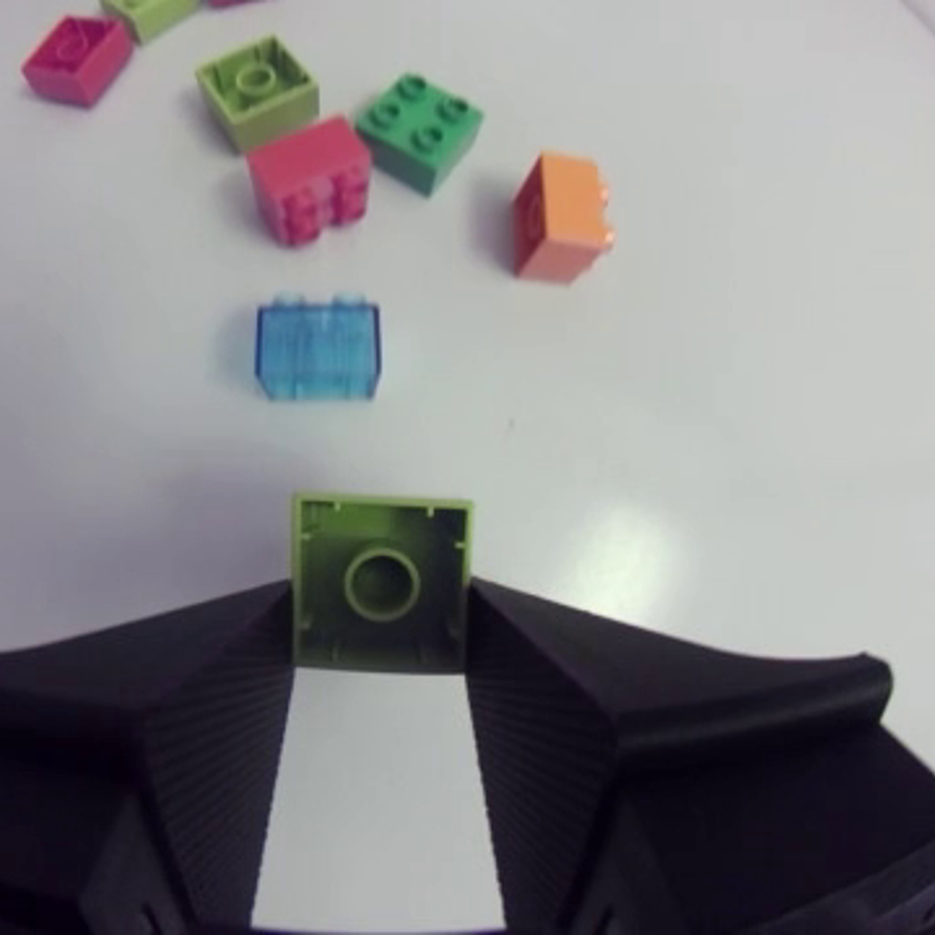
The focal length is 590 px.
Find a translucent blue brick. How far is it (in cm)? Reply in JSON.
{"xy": [320, 351], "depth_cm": 14.7}
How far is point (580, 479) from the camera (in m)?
0.178
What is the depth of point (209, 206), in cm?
18.1
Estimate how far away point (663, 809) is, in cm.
3.9
